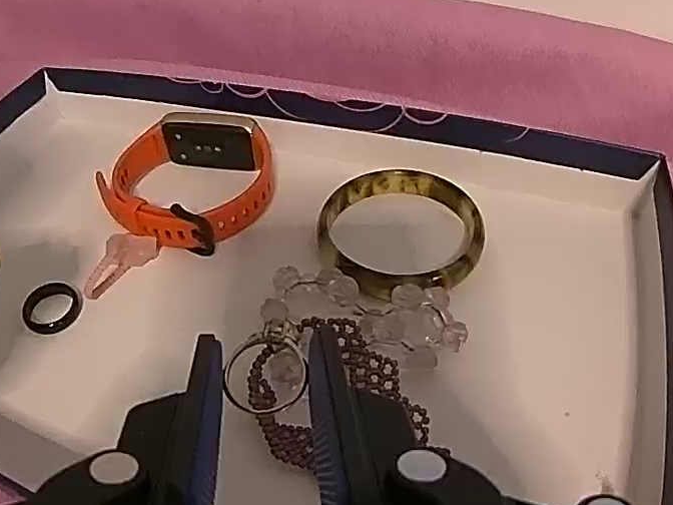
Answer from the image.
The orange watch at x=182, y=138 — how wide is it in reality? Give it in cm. Approx. 6.8 cm
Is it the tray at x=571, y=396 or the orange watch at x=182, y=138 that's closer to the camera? The tray
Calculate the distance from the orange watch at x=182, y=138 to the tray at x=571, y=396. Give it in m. Approx. 0.184 m
